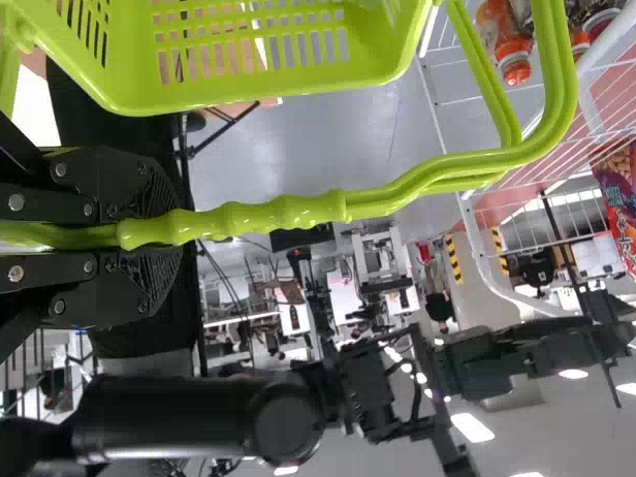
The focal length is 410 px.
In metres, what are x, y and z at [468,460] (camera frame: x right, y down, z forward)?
(0.141, 0.209, 0.378)

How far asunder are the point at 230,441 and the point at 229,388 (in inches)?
1.89

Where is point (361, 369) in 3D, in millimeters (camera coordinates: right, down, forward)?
(45, 133, 412)

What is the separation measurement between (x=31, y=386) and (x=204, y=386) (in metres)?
7.576

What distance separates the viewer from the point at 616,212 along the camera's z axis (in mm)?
586

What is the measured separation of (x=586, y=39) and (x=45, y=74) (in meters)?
1.388

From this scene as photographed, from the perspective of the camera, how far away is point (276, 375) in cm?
42.1

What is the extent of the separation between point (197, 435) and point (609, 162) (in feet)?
2.102

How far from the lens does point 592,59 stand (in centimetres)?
30.9

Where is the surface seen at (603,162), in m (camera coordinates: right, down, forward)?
(0.418, -0.111, 0.587)

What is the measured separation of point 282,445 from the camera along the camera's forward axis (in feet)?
1.229

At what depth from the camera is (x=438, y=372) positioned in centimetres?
39.3

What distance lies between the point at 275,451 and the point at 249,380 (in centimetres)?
7.4

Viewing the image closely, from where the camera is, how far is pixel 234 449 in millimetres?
389

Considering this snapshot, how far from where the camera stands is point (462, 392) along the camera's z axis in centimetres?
37.5

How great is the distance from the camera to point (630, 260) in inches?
23.29

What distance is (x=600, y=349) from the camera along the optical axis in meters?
0.327

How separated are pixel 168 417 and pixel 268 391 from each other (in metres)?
0.101
